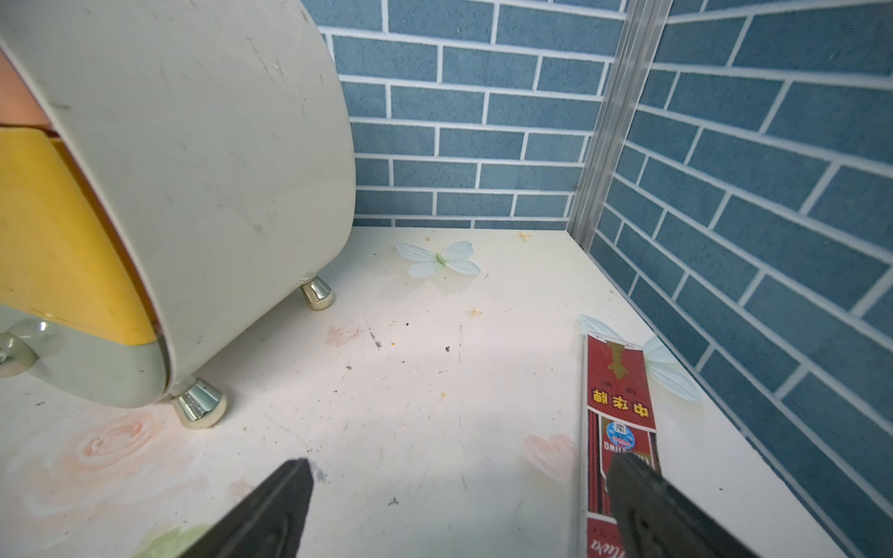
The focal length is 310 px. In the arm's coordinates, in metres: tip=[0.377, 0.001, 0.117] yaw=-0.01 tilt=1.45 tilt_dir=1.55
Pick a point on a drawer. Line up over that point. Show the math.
Drawer: pixel (203, 145)
Where the gripper would land: below the picture
Offset right in the picture ≈ -0.117 m
Offset up in the picture ≈ 0.097 m
Picture right, in the arm's axes = (cos(yaw), sin(yaw)) = (cos(-0.01), sin(-0.01)) = (1.000, -0.010)
Picture up, in the arm's axes = (-sin(yaw), cos(yaw)) = (0.010, 1.000)
Move = offset right × picture right + offset up × picture up = -0.117 × (1.000, -0.010) + 0.097 × (0.010, 1.000) = (-0.116, 0.098) m
Goal = tip + move = (0.377, 0.001) + (-0.116, 0.098) = (0.261, 0.099) m
Length of the move = √((-0.116)² + 0.098²) = 0.152 m
Lined up before the move (within 0.02 m)? 0.152 ≥ 0.02, so no
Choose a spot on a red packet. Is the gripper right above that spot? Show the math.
Red packet: pixel (619, 401)
Where the gripper would land: below the picture
Offset right in the picture ≈ 0.136 m
Offset up in the picture ≈ 0.108 m
Picture right, in the arm's axes = (cos(yaw), sin(yaw)) = (cos(-0.01), sin(-0.01)) = (1.000, -0.010)
Picture up, in the arm's axes = (-sin(yaw), cos(yaw)) = (0.010, 1.000)
Move = offset right × picture right + offset up × picture up = 0.136 × (1.000, -0.010) + 0.108 × (0.010, 1.000) = (0.137, 0.107) m
Goal = tip + move = (0.377, 0.001) + (0.137, 0.107) = (0.514, 0.108) m
Length of the move = √(0.137² + 0.107²) = 0.174 m
Lined up (within 0.02 m)? 0.174 ≥ 0.02, so no
